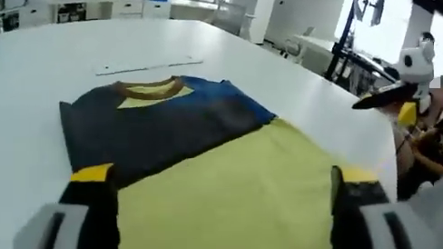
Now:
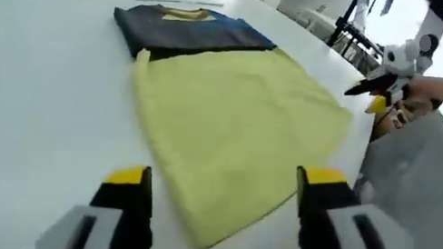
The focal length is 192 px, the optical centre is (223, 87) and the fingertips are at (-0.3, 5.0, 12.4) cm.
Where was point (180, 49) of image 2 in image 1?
[143, 167]
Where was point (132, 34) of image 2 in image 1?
[75, 146]
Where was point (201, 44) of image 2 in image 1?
[174, 150]
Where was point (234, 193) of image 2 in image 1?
out of view
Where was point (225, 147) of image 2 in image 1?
out of view
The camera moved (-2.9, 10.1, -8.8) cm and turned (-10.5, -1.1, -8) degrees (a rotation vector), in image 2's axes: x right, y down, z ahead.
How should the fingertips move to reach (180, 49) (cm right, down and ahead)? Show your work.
In image 1: (143, 167)
Lens distortion: too large to triangulate
Depth ~ 29.0 cm
Right of the camera ~ -6.7 cm
Down from the camera ~ -6.0 cm
From the fingertips = (right, down, depth) - fingertips = (-6.7, -6.0, 29.0) - (-0.3, 5.0, 12.4) = (-6.4, -11.0, 16.6) cm
If I closed now, would that point be between the fingertips? no
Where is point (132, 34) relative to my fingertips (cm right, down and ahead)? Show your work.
In image 1: (75, 146)
Lens distortion: too large to triangulate
Depth ~ 27.0 cm
Right of the camera ~ -14.2 cm
Down from the camera ~ -8.3 cm
From the fingertips = (right, down, depth) - fingertips = (-14.2, -8.3, 27.0) - (-0.3, 5.0, 12.4) = (-13.9, -13.3, 14.6) cm
If I closed now, would that point be between the fingertips? no
